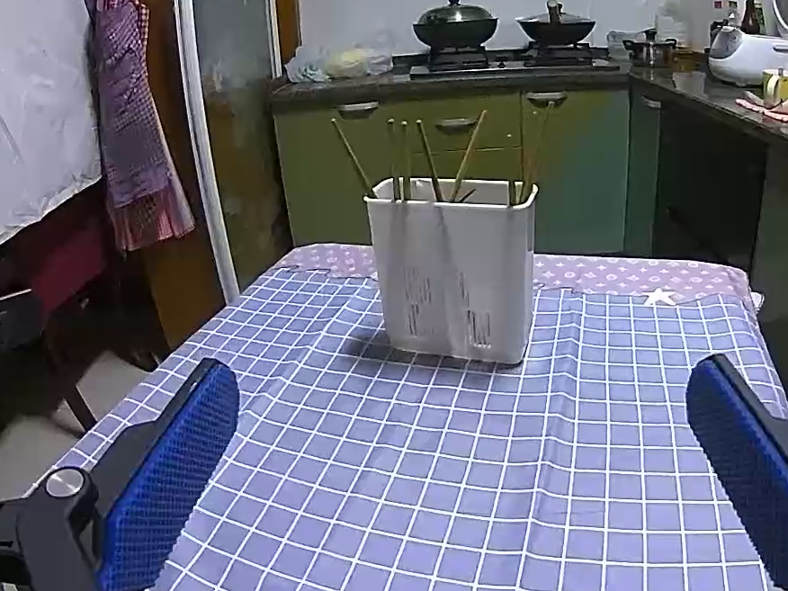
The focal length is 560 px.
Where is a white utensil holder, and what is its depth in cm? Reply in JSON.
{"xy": [452, 266], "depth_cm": 47.3}
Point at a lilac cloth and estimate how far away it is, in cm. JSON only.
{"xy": [443, 559], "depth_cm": 30.2}
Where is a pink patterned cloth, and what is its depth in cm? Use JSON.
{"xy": [587, 274], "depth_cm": 65.1}
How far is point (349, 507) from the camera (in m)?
0.344
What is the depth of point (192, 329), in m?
1.566
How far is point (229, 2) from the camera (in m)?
1.535
